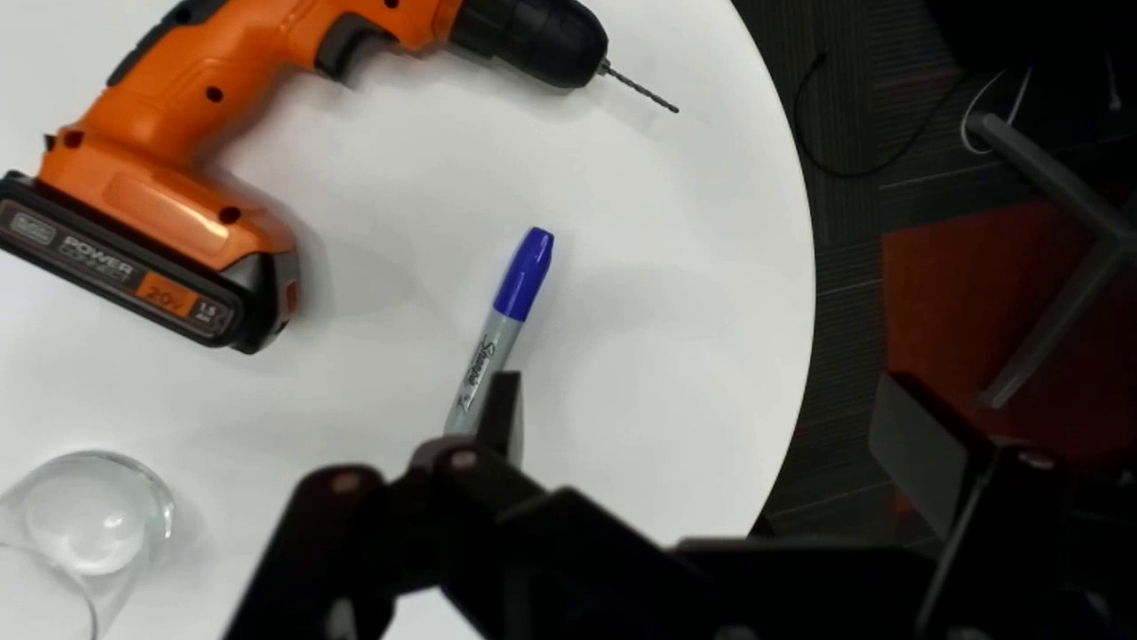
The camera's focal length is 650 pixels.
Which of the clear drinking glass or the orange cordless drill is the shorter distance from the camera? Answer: The orange cordless drill
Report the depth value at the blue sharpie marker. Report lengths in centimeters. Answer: 34.1 cm
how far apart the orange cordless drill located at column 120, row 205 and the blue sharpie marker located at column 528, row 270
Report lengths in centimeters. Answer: 17.7 cm
